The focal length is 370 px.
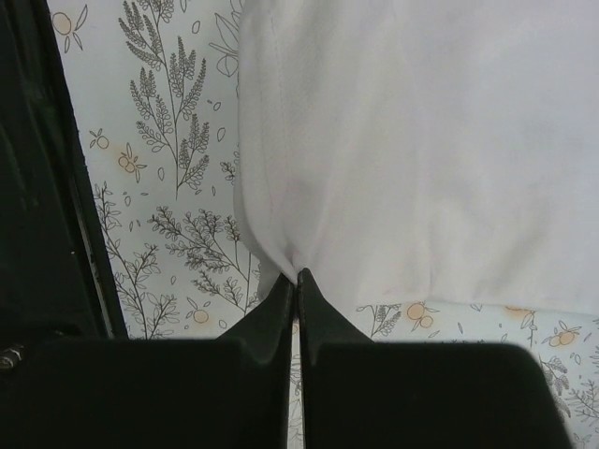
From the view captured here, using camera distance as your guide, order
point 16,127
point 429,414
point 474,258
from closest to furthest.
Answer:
point 429,414 → point 16,127 → point 474,258

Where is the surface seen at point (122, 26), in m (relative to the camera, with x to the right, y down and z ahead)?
(-0.079, -0.090, 0.162)

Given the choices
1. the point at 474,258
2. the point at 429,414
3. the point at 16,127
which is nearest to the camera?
the point at 429,414

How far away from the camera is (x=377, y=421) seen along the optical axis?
1.16 inches

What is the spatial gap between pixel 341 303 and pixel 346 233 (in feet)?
0.141

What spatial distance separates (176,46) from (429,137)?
0.424ft

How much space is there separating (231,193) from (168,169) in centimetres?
3.3

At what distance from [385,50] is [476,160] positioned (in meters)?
0.074

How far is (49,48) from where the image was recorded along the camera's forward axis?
16.3 cm

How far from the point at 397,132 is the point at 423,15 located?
5.3 cm

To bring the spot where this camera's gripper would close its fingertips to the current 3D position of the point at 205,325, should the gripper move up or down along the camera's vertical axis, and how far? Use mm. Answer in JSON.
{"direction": "down", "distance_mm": 39}

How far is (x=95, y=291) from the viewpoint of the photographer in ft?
0.687

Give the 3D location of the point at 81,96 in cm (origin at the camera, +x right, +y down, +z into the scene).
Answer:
(-10.3, -6.2, 17.1)

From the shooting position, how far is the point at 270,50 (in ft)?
0.549

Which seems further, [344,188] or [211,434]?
[344,188]

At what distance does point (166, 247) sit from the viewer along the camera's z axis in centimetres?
20.1

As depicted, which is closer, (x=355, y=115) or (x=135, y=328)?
(x=355, y=115)

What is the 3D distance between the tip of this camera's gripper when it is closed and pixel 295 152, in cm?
6.6

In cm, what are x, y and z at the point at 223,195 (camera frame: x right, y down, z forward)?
(-4.0, -1.7, 19.2)

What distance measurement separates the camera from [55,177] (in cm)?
18.5

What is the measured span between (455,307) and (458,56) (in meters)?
0.142

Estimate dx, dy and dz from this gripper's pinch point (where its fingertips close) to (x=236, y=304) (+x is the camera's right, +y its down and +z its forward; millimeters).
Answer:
(-36, 25, 67)

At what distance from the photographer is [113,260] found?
202mm

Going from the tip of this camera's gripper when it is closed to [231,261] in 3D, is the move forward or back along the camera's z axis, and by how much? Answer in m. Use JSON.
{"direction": "forward", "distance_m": 0.057}

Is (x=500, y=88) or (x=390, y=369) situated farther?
(x=500, y=88)

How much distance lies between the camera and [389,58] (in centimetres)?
17.2

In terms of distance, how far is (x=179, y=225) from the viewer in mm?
197
